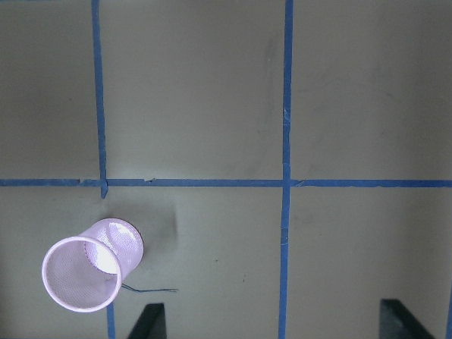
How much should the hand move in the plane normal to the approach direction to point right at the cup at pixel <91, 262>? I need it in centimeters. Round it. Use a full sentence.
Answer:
The in-plane displacement from the gripper axis to the cup at pixel <91, 262> amounts to 23 cm left and 9 cm down.
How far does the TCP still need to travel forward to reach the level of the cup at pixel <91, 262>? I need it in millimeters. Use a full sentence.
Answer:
The fingertips would draw level with the cup at pixel <91, 262> after a forward move of 321 mm.
